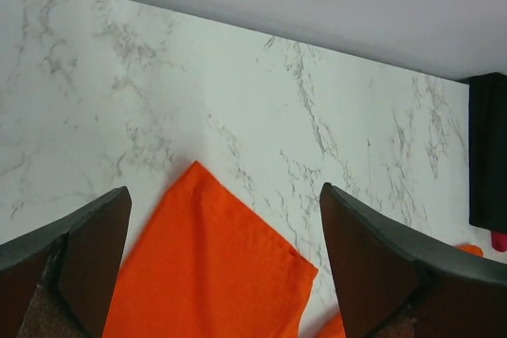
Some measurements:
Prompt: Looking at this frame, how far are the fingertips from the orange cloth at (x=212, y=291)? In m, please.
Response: 0.132 meters.

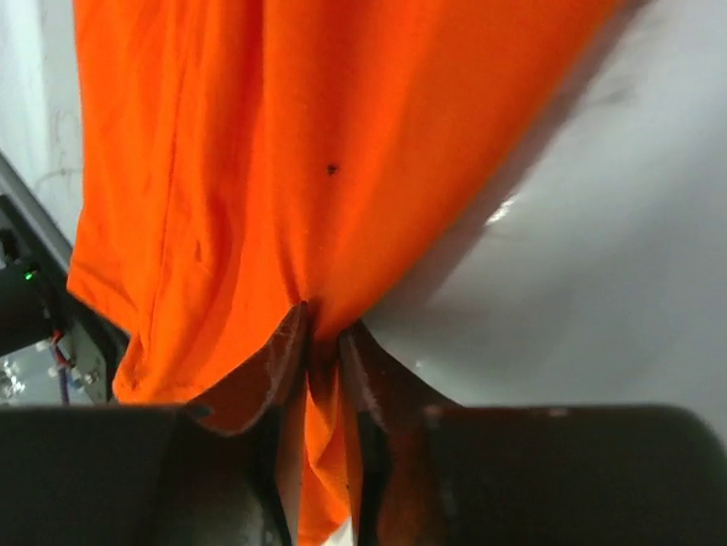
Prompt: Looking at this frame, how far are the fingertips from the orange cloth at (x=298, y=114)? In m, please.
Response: 0.061 meters.

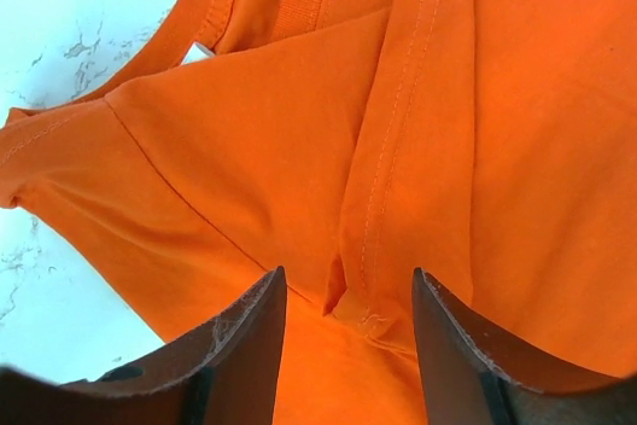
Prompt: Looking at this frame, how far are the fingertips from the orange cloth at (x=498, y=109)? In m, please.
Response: 0.102 meters.

